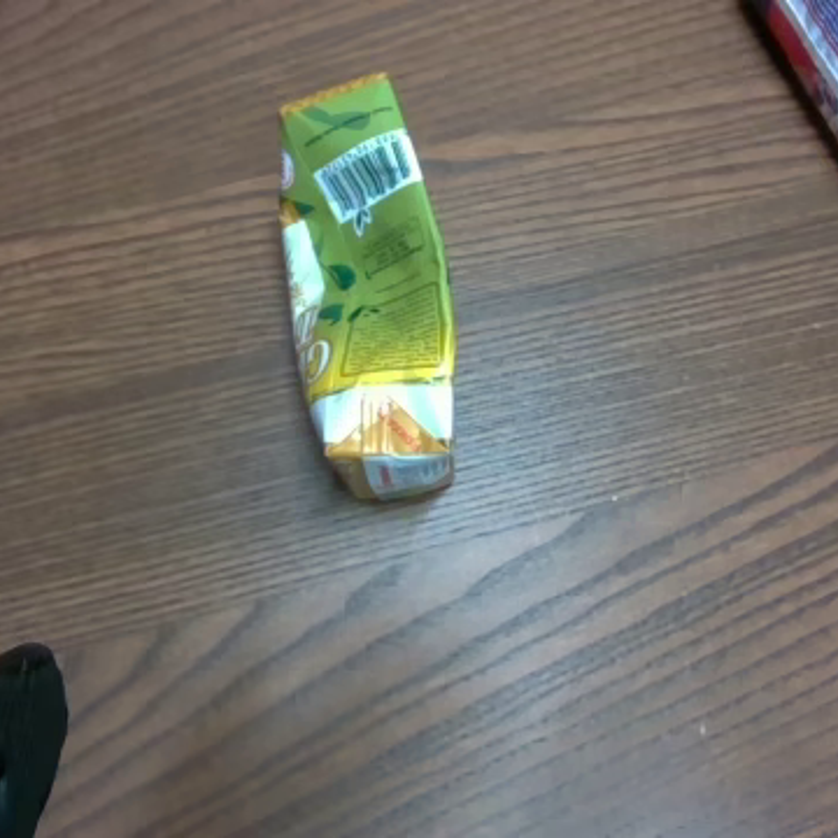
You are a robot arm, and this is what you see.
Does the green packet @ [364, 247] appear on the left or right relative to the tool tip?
Left
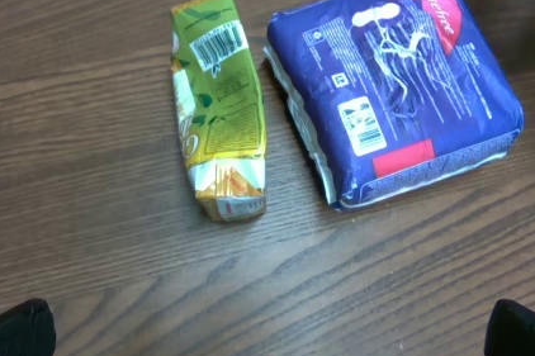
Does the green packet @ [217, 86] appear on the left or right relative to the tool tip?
Left
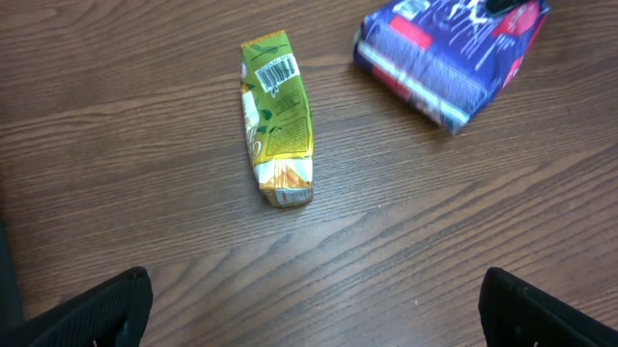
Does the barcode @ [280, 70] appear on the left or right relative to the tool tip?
Left
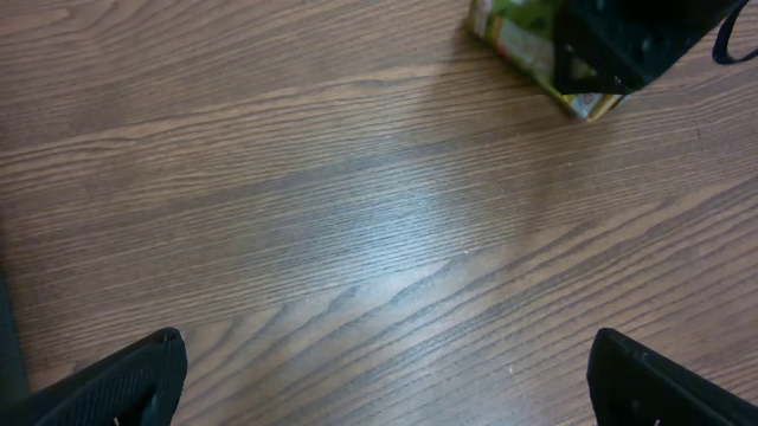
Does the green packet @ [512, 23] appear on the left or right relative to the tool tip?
Right
